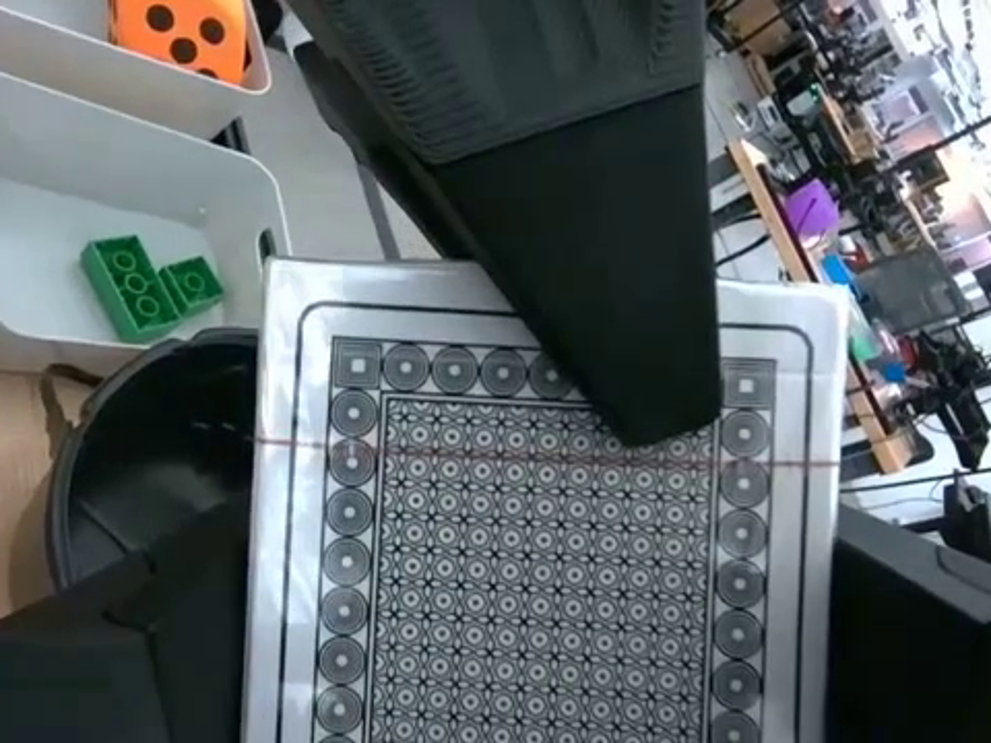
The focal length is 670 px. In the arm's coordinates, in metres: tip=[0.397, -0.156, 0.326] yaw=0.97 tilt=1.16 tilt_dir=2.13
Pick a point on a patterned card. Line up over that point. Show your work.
Patterned card: pixel (535, 539)
Going straight down, the gripper lands at: (509, 490)
Error right in the image ≈ -0.019 m, after correcting for the viewing angle (in raw pixels, the point is right of the landing spot)
Error up in the image ≈ -0.020 m
Image right, in the arm's axes = (cos(yaw), sin(yaw)) = (cos(0.97), sin(0.97)) = (0.565, 0.825)
Image up, in the arm's axes = (-sin(yaw), cos(yaw)) = (-0.825, 0.565)
Move = error right * image right + error up * image up = -0.019 * (0.565, 0.825) + (-0.020) * (-0.825, 0.565) = (0.006, -0.027) m
New position = tip + move = (0.397, -0.156) + (0.006, -0.027) = (0.403, -0.183) m
Length of the move = sqrt(0.006^2 + (-0.027)^2) = 0.028 m
Already lined up (within 0.02 m)? 0.028 >= 0.02, so no
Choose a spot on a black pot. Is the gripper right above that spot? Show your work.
Black pot: pixel (143, 486)
Going straight down, the gripper lands at: (509, 490)
Error right in the image ≈ 0.029 m, after correcting for the viewing angle (in raw pixels, the point is left of the landing spot)
Error up in the image ≈ 0.127 m
Image right, in the arm's axes = (cos(yaw), sin(yaw)) = (cos(0.97), sin(0.97)) = (0.565, 0.825)
Image up, in the arm's axes = (-sin(yaw), cos(yaw)) = (-0.825, 0.565)
Move = error right * image right + error up * image up = 0.029 * (0.565, 0.825) + 0.127 * (-0.825, 0.565) = (-0.088, 0.096) m
New position = tip + move = (0.397, -0.156) + (-0.088, 0.096) = (0.309, -0.060) m
Length of the move = sqrt((-0.088)^2 + 0.096^2) = 0.130 m
Lined up (within 0.02 m)? 0.130 >= 0.02, so no
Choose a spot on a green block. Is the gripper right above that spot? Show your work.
Green block: pixel (149, 283)
Going straight down, the gripper lands at: (509, 490)
Error right in the image ≈ -0.008 m
Error up in the image ≈ 0.251 m
Image right, in the arm's axes = (cos(yaw), sin(yaw)) = (cos(0.97), sin(0.97)) = (0.565, 0.825)
Image up, in the arm's axes = (-sin(yaw), cos(yaw)) = (-0.825, 0.565)
Move = error right * image right + error up * image up = -0.008 * (0.565, 0.825) + 0.251 * (-0.825, 0.565) = (-0.212, 0.135) m
New position = tip + move = (0.397, -0.156) + (-0.212, 0.135) = (0.185, -0.021) m
Length of the move = sqrt((-0.212)^2 + 0.135^2) = 0.251 m
Lined up (within 0.02 m)? 0.251 >= 0.02, so no
